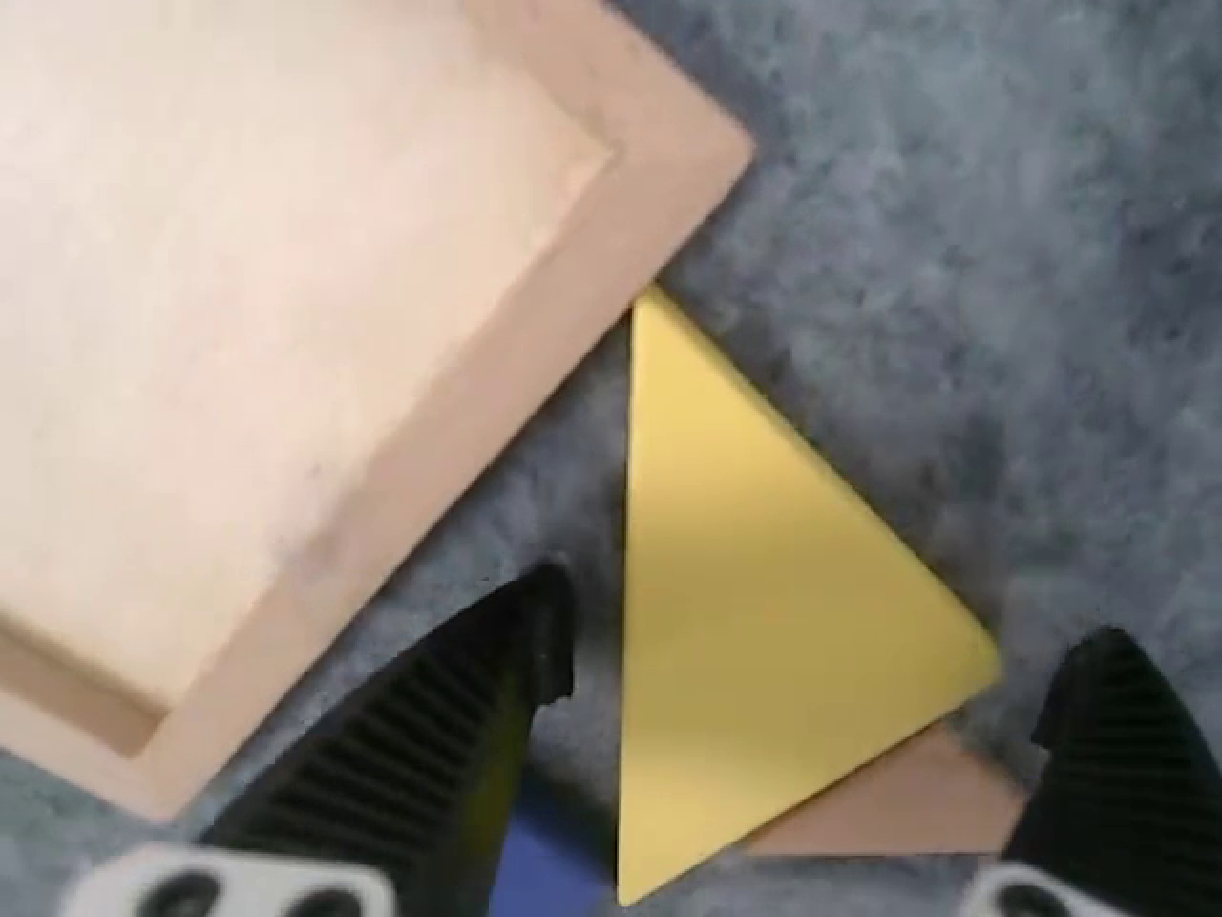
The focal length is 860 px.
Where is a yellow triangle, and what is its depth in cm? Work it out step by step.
Position in the image: (764, 595)
Edges: (623, 594), (960, 602)
Apparent span = sqrt((960 - 623)**2 + (602 - 594)**2) = 337 px
Actual span ~ 4.3 cm
Depth = focal length * actual span / apparent span = 860 * 4.3 / 337 = 11.0 cm
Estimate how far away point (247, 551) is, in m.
0.110
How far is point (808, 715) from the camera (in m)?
0.115
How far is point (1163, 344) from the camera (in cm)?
10.1
